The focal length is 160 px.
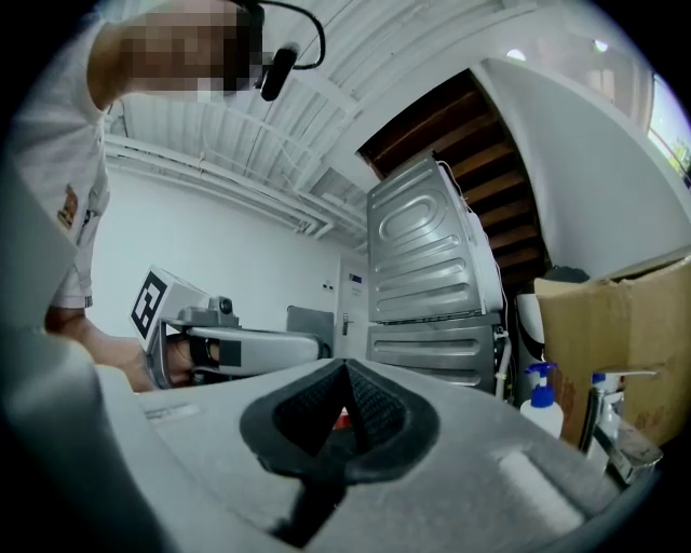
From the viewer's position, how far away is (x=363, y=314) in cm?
277.1

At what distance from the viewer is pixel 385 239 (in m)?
0.80

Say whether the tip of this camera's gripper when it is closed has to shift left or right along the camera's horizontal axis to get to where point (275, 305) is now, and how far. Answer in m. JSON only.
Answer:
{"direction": "left", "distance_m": 0.866}

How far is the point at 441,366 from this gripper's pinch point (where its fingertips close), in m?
0.53

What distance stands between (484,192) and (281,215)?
2.50m

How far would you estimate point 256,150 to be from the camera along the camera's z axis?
147.8 cm

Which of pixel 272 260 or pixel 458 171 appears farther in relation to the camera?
pixel 272 260

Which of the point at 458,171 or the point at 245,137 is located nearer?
the point at 458,171

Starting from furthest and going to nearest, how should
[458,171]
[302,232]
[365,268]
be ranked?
[365,268]
[302,232]
[458,171]

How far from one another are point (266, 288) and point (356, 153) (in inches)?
71.57

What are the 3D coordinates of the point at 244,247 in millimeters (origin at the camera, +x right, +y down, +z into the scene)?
(-1276, -343, 1825)

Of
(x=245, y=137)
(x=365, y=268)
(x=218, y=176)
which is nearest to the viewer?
(x=245, y=137)

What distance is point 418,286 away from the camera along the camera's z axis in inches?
23.80

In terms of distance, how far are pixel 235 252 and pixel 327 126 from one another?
172.8cm

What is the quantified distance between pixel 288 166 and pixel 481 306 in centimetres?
224.6

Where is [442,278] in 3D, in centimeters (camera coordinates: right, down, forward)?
(34.5, 1.0, 54.0)

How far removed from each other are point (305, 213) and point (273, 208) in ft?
1.59

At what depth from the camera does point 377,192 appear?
37.19 inches

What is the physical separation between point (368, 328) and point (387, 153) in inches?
63.25

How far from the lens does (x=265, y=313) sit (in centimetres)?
178.1

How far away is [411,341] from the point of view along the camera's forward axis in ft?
1.85

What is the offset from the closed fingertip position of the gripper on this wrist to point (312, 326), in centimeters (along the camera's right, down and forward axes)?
(-41.0, 57.4, 180.5)

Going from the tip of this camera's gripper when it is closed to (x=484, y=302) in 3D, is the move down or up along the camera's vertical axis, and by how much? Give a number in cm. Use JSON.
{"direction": "down", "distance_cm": 3.5}

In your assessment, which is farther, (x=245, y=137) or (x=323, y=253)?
(x=323, y=253)

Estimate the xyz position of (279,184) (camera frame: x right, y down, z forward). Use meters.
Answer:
(-0.925, -1.247, 1.964)

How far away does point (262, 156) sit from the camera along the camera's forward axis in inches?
61.13

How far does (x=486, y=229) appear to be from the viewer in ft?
4.61
